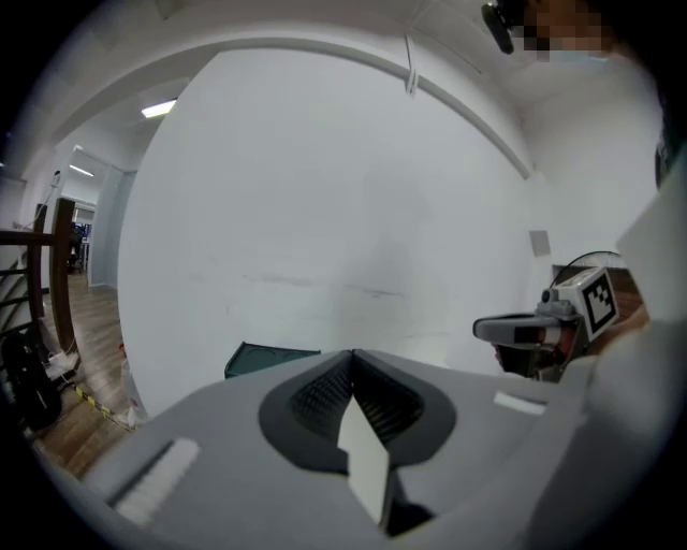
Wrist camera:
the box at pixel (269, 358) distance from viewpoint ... 39 cm.
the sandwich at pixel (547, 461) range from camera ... Not in view.
